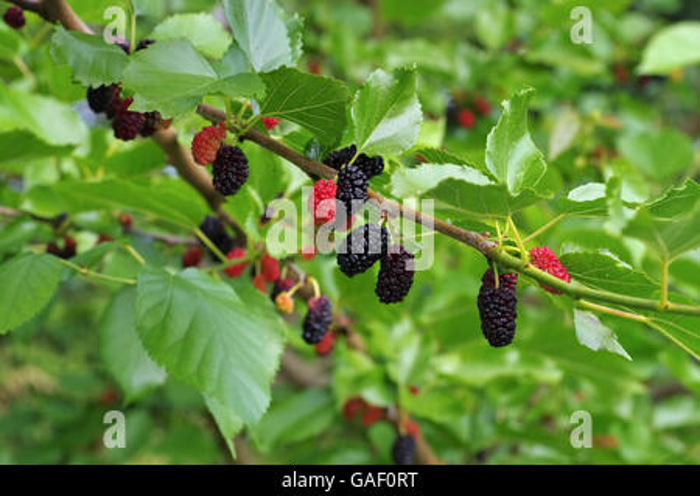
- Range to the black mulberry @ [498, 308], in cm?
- about 33.4 centimeters
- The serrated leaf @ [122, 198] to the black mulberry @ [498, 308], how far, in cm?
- about 18.2 centimeters
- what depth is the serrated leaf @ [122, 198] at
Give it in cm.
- about 44.1 centimeters
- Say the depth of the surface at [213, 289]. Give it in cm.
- about 39.1 centimeters
